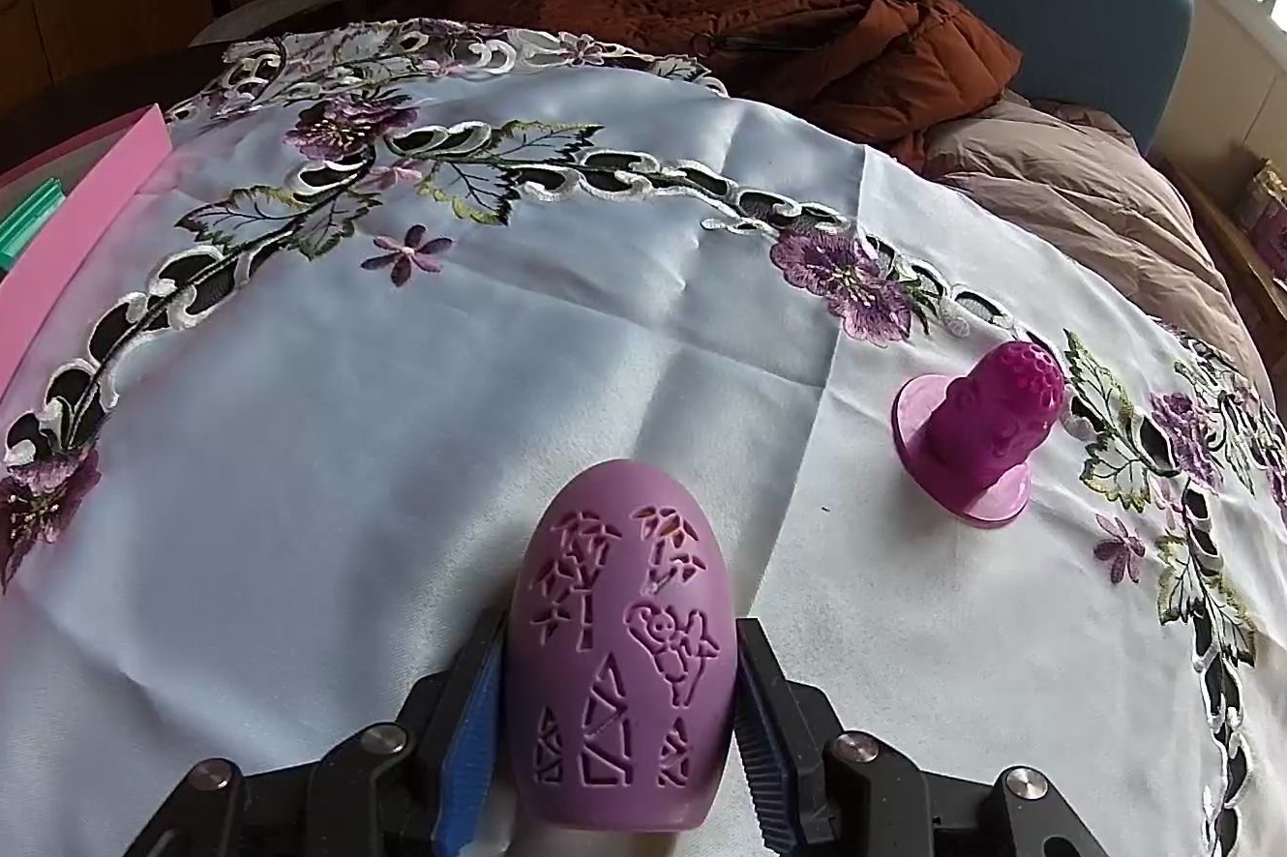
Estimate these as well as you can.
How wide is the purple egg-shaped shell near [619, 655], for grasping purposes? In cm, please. Roughly 4.1 centimetres.
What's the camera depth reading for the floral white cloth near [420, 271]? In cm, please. Roughly 17.0 centimetres.
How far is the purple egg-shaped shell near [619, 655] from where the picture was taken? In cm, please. Roughly 9.7 centimetres.
